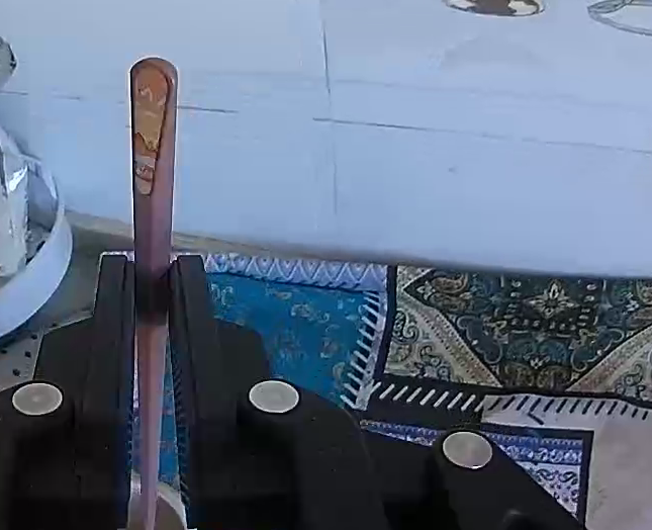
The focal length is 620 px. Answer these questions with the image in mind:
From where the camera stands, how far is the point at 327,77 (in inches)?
14.42

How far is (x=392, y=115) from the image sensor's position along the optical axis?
1.234ft

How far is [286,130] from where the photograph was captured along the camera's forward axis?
1.324ft

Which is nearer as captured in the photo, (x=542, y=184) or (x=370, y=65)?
(x=370, y=65)

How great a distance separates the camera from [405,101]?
36.6 cm

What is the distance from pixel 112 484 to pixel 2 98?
471 mm

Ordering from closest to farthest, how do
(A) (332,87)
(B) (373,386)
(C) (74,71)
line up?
1. (A) (332,87)
2. (C) (74,71)
3. (B) (373,386)

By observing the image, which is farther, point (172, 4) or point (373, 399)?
point (373, 399)

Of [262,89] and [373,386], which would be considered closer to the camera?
[262,89]

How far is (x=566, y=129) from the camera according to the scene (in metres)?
0.35

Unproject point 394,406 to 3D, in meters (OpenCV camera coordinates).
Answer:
(0.053, 0.102, 0.446)

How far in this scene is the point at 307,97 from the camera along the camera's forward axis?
0.38m

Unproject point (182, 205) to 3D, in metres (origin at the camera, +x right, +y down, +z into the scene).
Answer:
(-0.113, -0.046, 0.481)

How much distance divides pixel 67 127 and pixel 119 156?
50 millimetres

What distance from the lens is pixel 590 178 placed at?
1.224ft

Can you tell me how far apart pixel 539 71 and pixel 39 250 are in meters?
0.35

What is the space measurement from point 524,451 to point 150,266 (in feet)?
1.23

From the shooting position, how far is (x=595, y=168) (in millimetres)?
366

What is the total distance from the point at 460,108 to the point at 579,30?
3.45 inches

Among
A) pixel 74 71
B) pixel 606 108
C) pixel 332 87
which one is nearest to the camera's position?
pixel 606 108

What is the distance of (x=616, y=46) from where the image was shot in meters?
0.31

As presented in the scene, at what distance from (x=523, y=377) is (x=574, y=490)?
99 millimetres

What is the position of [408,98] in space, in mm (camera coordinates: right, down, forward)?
(52, -96, 364)
